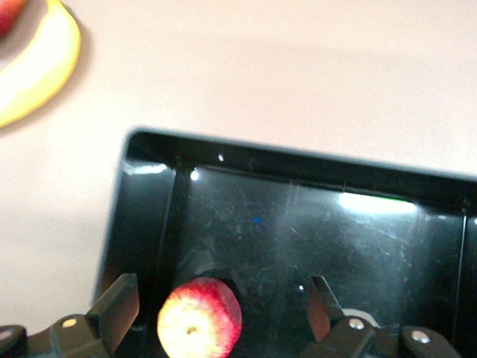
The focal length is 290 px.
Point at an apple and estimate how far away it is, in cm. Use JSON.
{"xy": [199, 317], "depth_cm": 22.5}
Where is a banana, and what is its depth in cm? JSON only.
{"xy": [43, 67], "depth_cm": 31.7}
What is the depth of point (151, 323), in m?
0.30
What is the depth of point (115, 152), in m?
0.32
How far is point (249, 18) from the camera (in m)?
0.32
